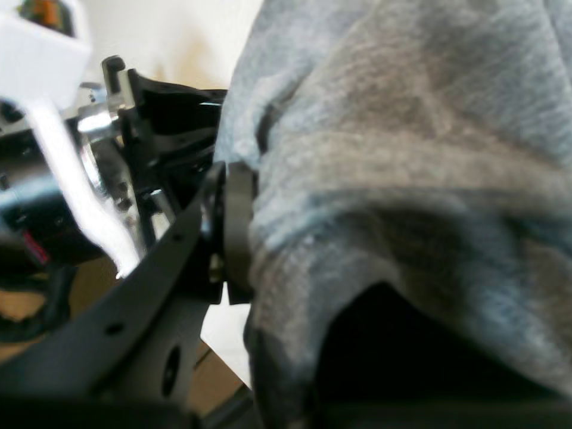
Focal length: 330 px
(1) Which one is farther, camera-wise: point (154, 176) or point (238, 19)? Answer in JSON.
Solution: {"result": "point (238, 19)"}
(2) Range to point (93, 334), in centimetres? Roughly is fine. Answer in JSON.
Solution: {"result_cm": 5}
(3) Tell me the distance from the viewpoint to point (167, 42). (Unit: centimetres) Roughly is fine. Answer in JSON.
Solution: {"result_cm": 25}
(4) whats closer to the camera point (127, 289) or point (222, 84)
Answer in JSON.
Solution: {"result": "point (127, 289)"}
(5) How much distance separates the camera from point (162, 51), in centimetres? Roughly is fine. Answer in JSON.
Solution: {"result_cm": 26}
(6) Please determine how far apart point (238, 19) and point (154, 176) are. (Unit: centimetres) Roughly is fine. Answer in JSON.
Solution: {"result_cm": 13}
